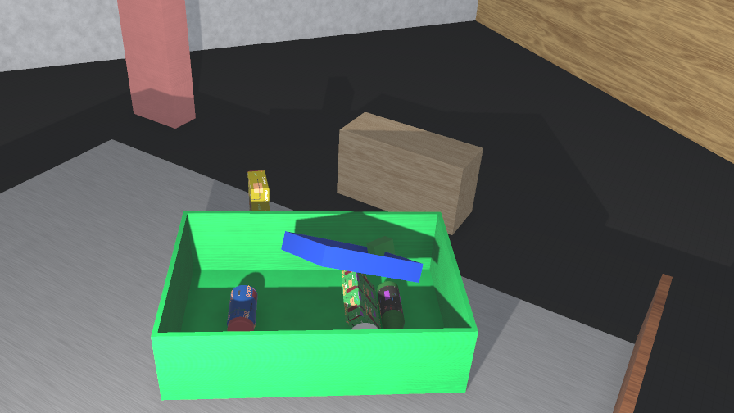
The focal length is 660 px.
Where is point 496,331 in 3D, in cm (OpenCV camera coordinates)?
(29.3, 28.2, 149.4)

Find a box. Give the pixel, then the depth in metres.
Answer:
(359, 299), 1.412 metres

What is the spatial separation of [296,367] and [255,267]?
1.344 ft

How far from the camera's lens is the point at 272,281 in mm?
1585

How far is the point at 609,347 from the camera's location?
4.831 feet

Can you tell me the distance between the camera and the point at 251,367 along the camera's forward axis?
1.250 metres

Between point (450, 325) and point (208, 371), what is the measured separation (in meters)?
0.517

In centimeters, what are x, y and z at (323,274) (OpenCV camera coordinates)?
(-10.7, 16.7, 161.7)

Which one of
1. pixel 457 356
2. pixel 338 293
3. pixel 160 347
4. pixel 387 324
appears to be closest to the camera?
pixel 160 347

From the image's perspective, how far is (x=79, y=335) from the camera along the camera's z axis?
55.36 inches

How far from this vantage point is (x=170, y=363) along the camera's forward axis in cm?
122.7

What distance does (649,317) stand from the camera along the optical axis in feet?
4.166

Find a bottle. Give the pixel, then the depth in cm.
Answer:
[390,306], 146.4 cm

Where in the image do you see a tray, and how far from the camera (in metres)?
(351, 257), 1.308 metres

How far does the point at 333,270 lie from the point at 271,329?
0.813 feet

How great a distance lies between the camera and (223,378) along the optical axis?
126.1 centimetres

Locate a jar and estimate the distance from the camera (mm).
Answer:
(242, 309), 1413 mm

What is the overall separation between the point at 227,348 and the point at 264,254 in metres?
0.402

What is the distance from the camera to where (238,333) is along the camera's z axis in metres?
1.206

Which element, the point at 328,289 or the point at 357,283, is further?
the point at 328,289

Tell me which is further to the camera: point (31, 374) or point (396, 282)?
point (396, 282)
